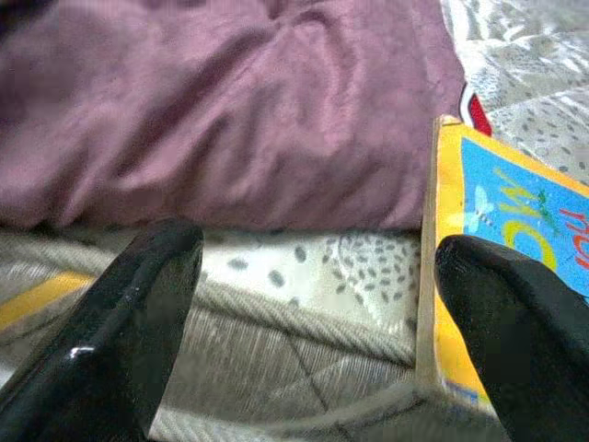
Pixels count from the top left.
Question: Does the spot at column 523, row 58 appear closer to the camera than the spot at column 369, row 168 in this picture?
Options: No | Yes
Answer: No

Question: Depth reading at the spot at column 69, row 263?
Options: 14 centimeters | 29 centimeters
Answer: 14 centimeters

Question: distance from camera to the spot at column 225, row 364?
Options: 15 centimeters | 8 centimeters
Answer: 15 centimeters

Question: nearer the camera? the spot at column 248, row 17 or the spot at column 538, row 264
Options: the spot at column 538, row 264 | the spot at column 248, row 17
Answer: the spot at column 538, row 264

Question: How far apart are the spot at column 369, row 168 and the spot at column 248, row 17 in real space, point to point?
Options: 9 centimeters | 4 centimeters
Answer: 9 centimeters

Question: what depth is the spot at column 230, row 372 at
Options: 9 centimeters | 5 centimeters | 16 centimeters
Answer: 16 centimeters

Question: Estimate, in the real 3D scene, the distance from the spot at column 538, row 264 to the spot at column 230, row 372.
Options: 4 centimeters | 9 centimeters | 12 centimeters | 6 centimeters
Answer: 12 centimeters

